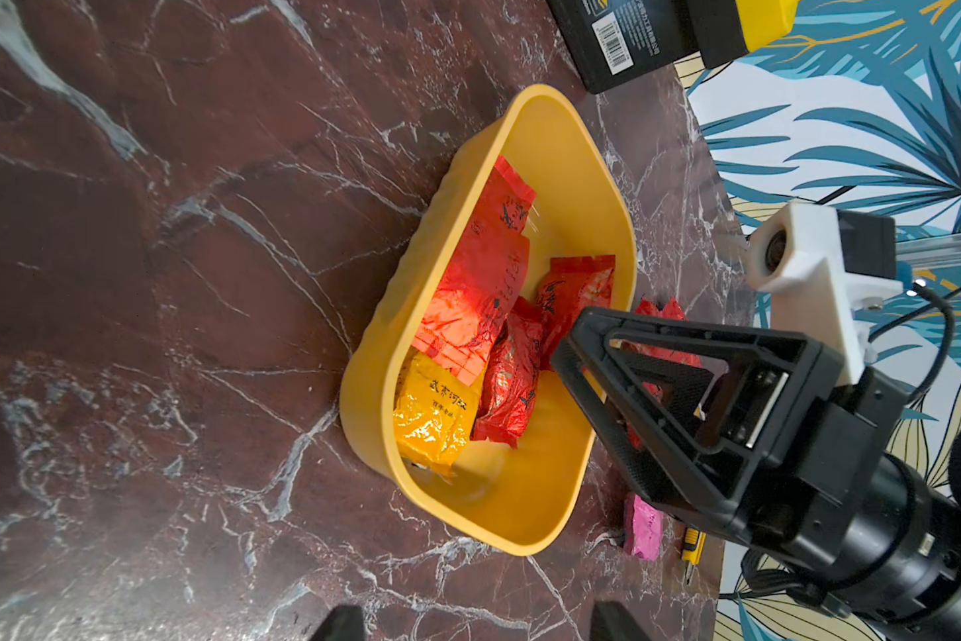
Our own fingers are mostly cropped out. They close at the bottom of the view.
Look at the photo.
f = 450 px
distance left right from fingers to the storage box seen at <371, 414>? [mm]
I need to move sideways to line up with the storage box seen at <371, 414>, and the move is 45 mm to the left.
